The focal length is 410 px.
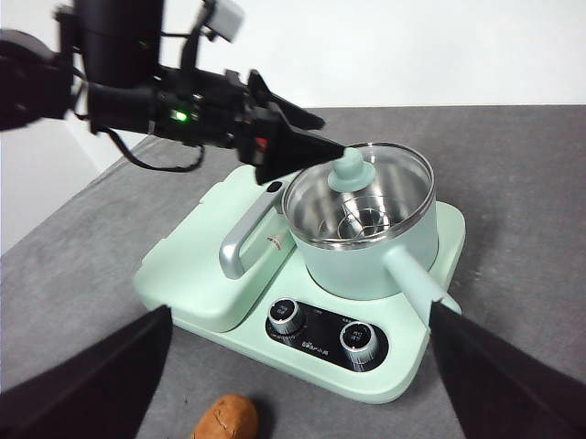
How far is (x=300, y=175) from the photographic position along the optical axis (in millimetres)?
459

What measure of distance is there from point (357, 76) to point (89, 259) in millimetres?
602

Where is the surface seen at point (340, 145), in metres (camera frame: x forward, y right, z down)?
(0.387, 0.037, -0.068)

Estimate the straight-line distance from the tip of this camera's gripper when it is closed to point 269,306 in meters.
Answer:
0.32

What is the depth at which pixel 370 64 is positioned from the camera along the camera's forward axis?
2.579 feet

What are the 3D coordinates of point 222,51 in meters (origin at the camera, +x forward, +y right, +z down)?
(0.934, -0.177, -0.376)

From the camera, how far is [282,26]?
81.8 cm

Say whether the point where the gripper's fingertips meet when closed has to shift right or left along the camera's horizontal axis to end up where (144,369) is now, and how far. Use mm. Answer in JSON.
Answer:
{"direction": "left", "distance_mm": 40}

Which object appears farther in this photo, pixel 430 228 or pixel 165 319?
pixel 430 228

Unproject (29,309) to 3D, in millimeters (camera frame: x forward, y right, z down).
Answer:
(664, -434, 147)

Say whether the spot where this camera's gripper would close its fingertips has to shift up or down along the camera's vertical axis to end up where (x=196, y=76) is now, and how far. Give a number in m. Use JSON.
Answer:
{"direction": "up", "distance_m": 0.142}

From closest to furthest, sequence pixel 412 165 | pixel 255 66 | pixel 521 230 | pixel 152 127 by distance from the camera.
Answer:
pixel 152 127 < pixel 412 165 < pixel 521 230 < pixel 255 66

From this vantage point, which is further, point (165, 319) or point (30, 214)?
point (30, 214)

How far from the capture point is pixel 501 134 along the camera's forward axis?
651 millimetres

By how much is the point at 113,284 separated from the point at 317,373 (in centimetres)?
40.8

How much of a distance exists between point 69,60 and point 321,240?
246 mm

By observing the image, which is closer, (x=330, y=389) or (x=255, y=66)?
(x=330, y=389)

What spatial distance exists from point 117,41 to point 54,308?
51.5 centimetres

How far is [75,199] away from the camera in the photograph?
35.40 inches

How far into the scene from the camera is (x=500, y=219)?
52.8cm

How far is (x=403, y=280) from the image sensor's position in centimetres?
36.2

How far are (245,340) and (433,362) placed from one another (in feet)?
0.64

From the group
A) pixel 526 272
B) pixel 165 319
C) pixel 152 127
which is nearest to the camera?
pixel 165 319

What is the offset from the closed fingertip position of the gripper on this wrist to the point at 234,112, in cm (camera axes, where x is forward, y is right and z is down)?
(21.5, -5.5, -11.7)

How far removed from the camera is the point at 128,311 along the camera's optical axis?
59.7cm

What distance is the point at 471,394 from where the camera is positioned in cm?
9.8
